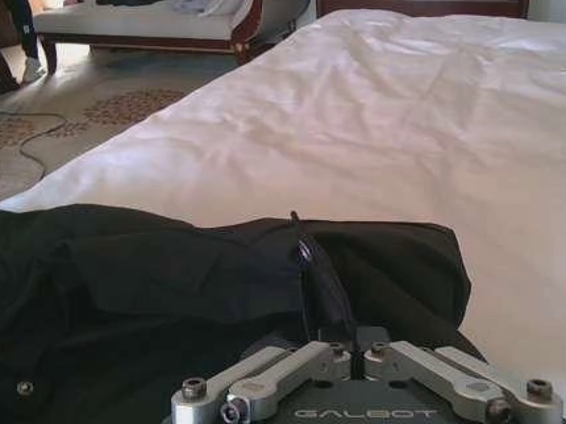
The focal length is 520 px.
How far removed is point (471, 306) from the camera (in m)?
0.410

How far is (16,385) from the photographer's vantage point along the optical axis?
35.1cm

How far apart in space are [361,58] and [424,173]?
550 millimetres

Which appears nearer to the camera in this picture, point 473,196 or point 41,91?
point 473,196

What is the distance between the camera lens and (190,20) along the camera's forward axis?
3109 mm

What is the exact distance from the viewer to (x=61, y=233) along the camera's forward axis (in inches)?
15.04

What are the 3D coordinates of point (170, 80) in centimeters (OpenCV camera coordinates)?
(-71.7, -84.4, 338.3)

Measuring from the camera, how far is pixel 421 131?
706mm

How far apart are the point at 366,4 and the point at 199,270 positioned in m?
2.898

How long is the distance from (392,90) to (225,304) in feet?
2.122

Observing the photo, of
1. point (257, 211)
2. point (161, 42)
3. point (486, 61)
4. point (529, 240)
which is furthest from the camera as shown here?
point (161, 42)

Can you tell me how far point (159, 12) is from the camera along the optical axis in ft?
10.657

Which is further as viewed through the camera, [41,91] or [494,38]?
[41,91]

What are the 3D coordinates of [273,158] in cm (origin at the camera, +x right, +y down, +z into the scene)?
(-1.1, -6.7, 64.8)

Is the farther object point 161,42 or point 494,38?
point 161,42

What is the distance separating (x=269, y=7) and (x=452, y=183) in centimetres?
260.9

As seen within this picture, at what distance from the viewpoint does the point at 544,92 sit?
2.705ft

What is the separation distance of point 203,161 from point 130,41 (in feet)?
9.933

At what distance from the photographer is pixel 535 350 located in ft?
1.194

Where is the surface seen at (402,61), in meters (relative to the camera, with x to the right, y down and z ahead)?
(0.242, -0.306, 1.031)

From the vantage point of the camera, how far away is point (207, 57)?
3.832 metres

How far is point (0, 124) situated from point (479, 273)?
9.808 feet

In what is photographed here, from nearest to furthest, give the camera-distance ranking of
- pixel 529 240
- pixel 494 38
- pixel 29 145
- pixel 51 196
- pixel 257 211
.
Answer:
pixel 529 240 < pixel 257 211 < pixel 51 196 < pixel 494 38 < pixel 29 145
